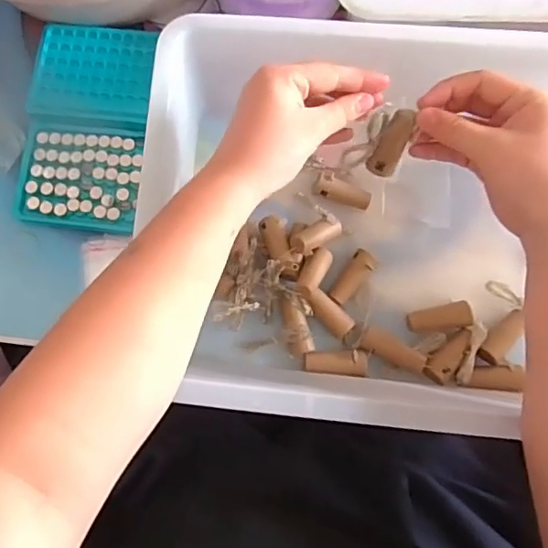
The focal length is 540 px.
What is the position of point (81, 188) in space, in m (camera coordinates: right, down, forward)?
(-0.174, -0.078, 0.465)

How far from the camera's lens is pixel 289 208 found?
1.608 ft

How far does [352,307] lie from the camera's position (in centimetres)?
48.4

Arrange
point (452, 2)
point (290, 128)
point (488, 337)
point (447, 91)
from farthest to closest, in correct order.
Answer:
point (488, 337) > point (452, 2) > point (447, 91) > point (290, 128)

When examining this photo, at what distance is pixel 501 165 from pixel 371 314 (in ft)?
0.562

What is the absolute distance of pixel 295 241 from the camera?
0.458 metres

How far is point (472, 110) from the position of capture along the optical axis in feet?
1.316

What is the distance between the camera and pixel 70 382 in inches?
11.38

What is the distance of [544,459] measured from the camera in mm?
359

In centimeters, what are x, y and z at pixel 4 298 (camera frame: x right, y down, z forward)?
(-27.3, 2.4, 52.1)

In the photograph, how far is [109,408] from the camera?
0.991ft

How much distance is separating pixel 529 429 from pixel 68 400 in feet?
0.906

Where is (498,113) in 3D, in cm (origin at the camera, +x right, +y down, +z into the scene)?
(14.7, -11.0, 37.9)

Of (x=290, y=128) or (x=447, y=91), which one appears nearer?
(x=290, y=128)

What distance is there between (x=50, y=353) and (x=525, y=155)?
12.02 inches

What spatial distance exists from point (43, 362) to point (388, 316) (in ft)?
0.972

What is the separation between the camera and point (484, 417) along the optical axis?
1.250 feet

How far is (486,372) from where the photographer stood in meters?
0.479

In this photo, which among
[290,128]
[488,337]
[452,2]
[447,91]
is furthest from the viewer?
[488,337]

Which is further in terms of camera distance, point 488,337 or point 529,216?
point 488,337

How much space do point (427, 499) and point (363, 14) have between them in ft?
1.202

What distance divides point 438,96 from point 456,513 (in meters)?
0.298
